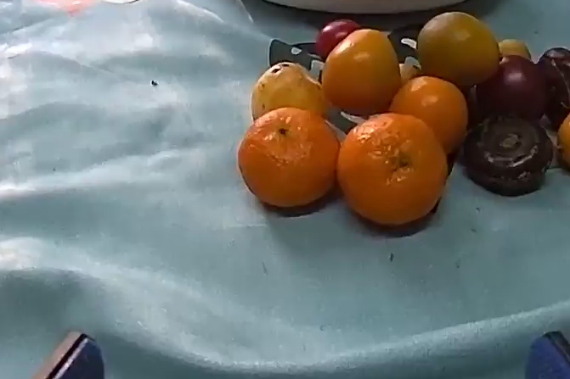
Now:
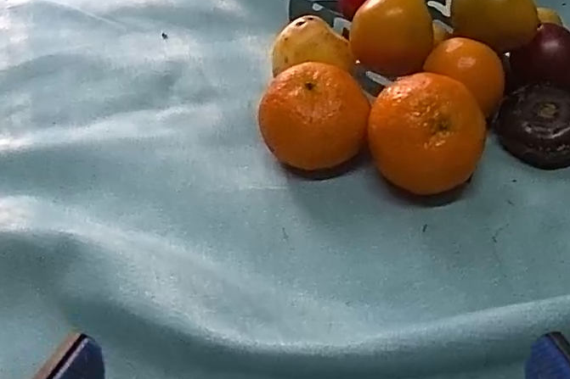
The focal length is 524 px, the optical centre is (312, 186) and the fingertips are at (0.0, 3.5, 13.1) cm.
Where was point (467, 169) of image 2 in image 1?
[431, 200]
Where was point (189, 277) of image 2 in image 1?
[177, 308]
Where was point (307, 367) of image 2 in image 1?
out of view
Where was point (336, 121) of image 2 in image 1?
[307, 163]
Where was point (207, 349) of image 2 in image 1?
[192, 371]
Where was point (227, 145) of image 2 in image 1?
[212, 186]
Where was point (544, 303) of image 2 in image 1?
[496, 321]
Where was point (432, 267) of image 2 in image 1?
[399, 293]
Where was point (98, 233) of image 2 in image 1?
[96, 271]
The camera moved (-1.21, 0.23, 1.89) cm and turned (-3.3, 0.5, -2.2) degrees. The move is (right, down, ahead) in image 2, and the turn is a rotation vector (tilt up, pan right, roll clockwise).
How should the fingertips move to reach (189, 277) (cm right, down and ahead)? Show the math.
Match in image 1: (177, 308)
Lens distortion: too large to triangulate
Estimated depth ≈ 16.1 cm
Right of the camera ≈ -3.9 cm
Down from the camera ≈ 2.9 cm
From the fingertips = (right, down, depth) - fingertips = (-3.9, 2.9, 16.1) - (0.0, 3.5, 13.1) = (-3.9, -0.6, 3.0) cm
Between the fingers? no
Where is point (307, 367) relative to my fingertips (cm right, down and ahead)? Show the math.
Match in image 1: out of view, so can't triangulate
Estimated depth ≈ 13.9 cm
Right of the camera ≈ -0.1 cm
Down from the camera ≈ 5.0 cm
From the fingertips = (right, down, depth) - fingertips = (-0.1, 5.0, 13.9) - (0.0, 3.5, 13.1) = (-0.1, 1.5, 0.8) cm
Between the fingers? maybe
